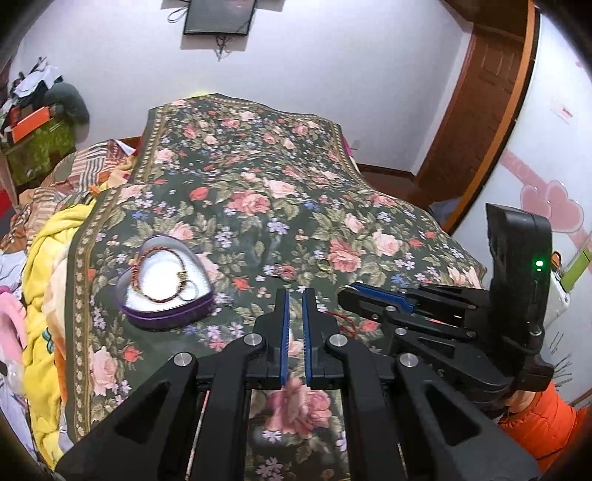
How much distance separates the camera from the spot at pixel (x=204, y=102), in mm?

around 643 millimeters

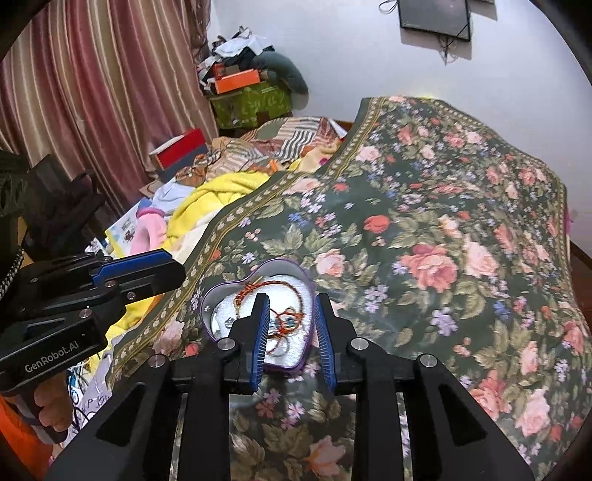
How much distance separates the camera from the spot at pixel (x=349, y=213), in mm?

around 272 millimeters

